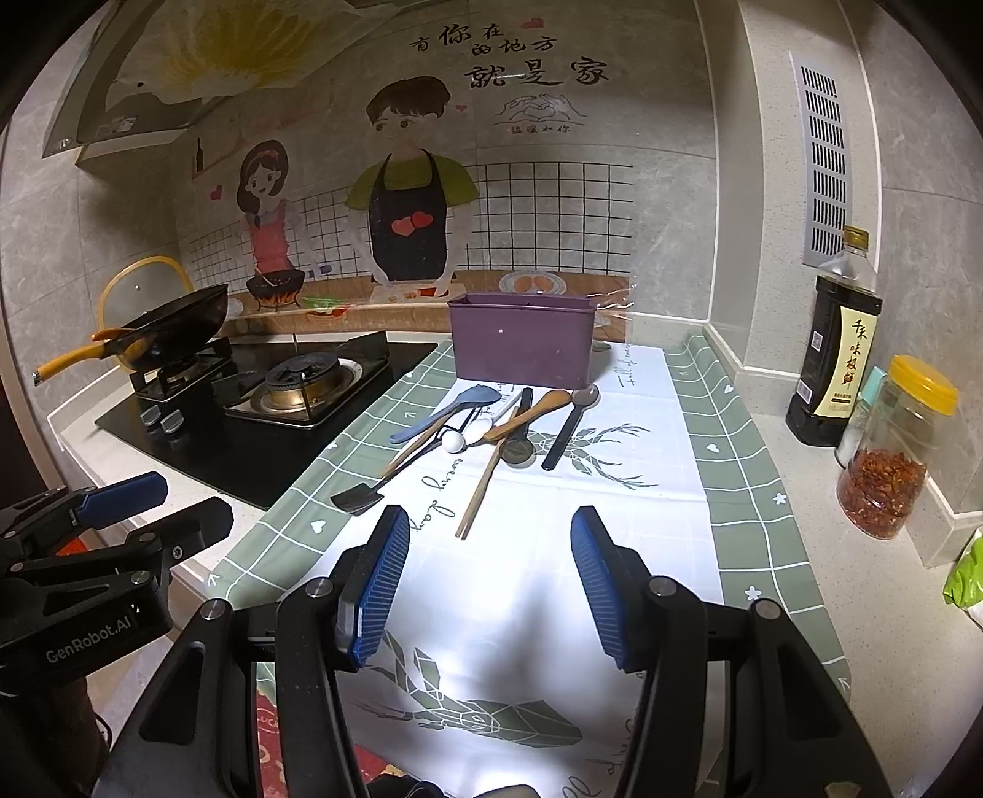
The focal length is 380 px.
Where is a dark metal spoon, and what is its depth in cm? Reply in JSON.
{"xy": [585, 397], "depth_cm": 45.8}
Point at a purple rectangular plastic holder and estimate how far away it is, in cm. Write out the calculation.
Pixel: (523, 339)
Edge pixels: (451, 330), (591, 344)
Size in pixels = √((591 - 451)² + (344 - 330)²) = 141 px
Physical size ≈ 18.2 cm
Distance from the camera = focal length × physical size / size in pixels = 380 × 18.2 / 141 = 49.0 cm
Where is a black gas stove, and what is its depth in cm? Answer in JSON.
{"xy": [240, 417], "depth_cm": 45.8}
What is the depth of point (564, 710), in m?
0.161
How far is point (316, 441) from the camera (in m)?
0.401
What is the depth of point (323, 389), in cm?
49.2
